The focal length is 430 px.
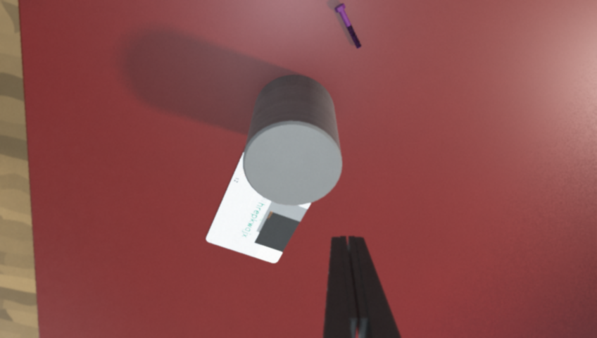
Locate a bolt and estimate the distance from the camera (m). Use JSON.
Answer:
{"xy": [348, 24], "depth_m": 0.219}

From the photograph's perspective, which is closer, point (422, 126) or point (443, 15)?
point (443, 15)

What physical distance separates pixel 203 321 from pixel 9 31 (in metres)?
0.895

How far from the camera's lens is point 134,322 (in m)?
0.353

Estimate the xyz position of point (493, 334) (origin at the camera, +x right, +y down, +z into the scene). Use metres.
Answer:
(0.163, 0.138, 0.358)

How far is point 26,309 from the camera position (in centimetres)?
141.0

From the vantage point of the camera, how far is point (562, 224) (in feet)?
0.964

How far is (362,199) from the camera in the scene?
284 millimetres

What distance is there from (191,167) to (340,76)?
10.9 cm

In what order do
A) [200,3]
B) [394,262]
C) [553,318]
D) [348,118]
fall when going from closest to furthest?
1. [200,3]
2. [348,118]
3. [394,262]
4. [553,318]

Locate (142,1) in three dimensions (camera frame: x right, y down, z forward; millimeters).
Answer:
(-79, -85, 218)

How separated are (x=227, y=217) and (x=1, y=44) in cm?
93.6

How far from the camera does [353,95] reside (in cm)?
24.4

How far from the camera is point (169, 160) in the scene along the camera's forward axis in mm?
269

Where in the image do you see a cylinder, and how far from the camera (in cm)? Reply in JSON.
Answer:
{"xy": [293, 142], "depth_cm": 19.3}

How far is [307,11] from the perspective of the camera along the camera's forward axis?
0.220 m

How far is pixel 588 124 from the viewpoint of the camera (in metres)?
0.253

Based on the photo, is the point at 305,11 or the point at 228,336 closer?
the point at 305,11

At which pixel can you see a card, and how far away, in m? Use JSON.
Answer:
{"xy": [253, 221], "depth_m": 0.293}

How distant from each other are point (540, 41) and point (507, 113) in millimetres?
42
